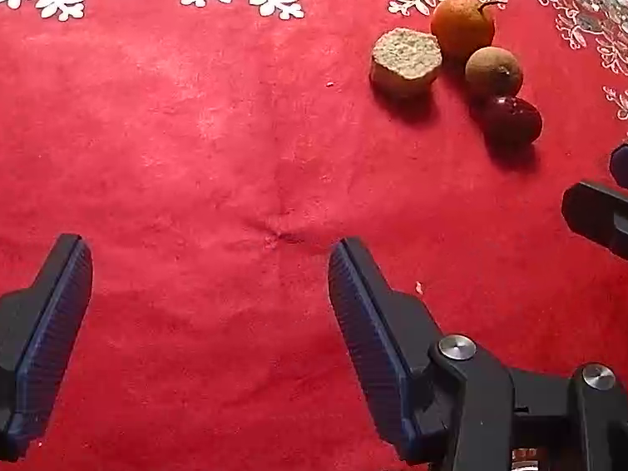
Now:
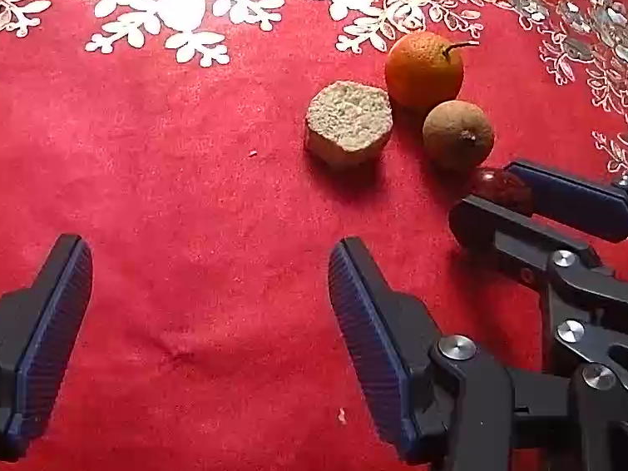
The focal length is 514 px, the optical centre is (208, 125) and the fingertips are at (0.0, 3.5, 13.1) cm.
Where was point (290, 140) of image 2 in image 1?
[359, 74]
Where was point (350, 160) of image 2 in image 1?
[408, 88]
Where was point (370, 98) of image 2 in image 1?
[422, 41]
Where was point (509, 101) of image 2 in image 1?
[531, 59]
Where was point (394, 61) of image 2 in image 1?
[439, 16]
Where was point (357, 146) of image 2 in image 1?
[415, 75]
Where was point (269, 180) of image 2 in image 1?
[345, 103]
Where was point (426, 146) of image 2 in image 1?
[468, 82]
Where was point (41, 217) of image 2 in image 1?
[154, 130]
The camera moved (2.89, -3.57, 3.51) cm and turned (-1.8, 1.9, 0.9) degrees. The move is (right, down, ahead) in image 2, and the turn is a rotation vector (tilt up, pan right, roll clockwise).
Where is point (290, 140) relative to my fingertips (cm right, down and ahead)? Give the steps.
Match in image 1: (359, 74)
Lens distortion: small
Corrected for the turn = (359, 74) rotated by (1.8, -1.9, -0.9) degrees = (340, 56)
Parallax in y = 56 - 140 = -84 px
Pixels from centre = 56 - 125 = -69 px
Depth = (focal length · move down - pixels from centre · move ahead) / parallax = (514 · (-3.57) - (-69) · 3.51) / (-84) = (-1834.98 - (-242.19)) / (-84) = -1592.79 / (-84) = 19.0 cm
Right of the camera = (x - centre x) · depth / focal length = (290 - 208) · 19.0 / 514 = 3.0 cm
Down from the camera = (y - centre y) · depth / focal length = (140 - 125) · 19.0 / 514 = 0.6 cm
Offset = (right, down, depth) - fingertips = (3.0, 0.6, 19.0) - (0.0, 3.5, 13.1) = (3.0, -2.9, 5.9) cm
Would closing now pinch that exact spot? no
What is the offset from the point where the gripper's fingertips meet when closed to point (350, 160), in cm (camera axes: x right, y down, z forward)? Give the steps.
Match in image 1: (408, 88)
Lens distortion: small
Corrected for the turn = (408, 88) rotated by (1.8, -1.9, -0.9) degrees = (388, 69)
Parallax in y = 69 - 160 = -91 px
Pixels from centre = 69 - 125 = -56 px
Depth = (focal length · move down - pixels from centre · move ahead) / parallax = (514 · (-3.57) - (-56) · 3.51) / (-91) = (-1834.98 - (-196.56)) / (-91) = -1638.42 / (-91) = 18.0 cm
Right of the camera ≈ 5.1 cm
Down from the camera ≈ 1.2 cm
Offset = (right, down, depth) - fingertips = (5.1, 1.2, 18.0) - (0.0, 3.5, 13.1) = (5.1, -2.3, 4.9) cm
Would closing now pinch that exact spot? no
